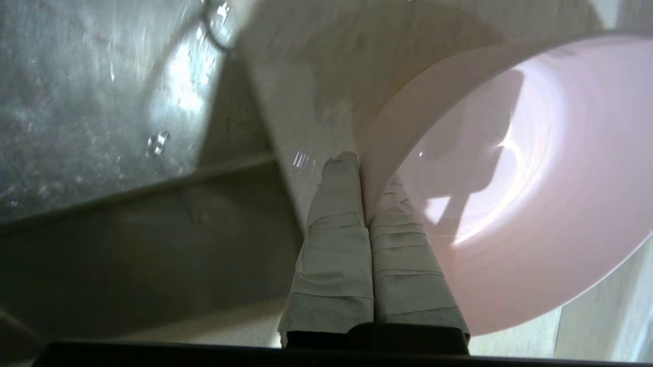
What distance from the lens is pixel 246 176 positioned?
36.5 cm

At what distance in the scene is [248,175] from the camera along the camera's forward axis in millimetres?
366

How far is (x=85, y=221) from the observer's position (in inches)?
14.64

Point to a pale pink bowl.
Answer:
(510,204)

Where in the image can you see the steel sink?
(101, 91)

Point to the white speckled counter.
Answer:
(306, 76)
